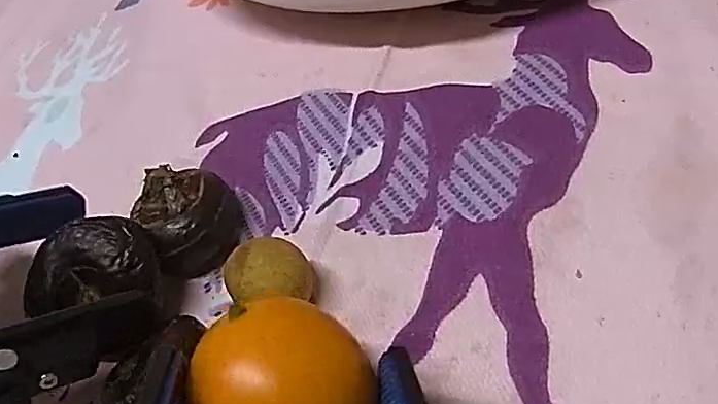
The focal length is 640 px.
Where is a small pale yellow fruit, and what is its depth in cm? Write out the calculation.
Pixel: (269, 267)
Edge pixels: (222, 271), (312, 268)
Apparent size = sqrt((312 - 222)**2 + (271 - 268)**2) = 90 px
Real size ~ 2.4 cm
Depth = focal length * real size / apparent size = 640 * 2.4 / 90 = 17.1 cm
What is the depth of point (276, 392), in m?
0.11
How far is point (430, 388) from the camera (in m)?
0.15
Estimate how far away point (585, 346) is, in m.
0.14
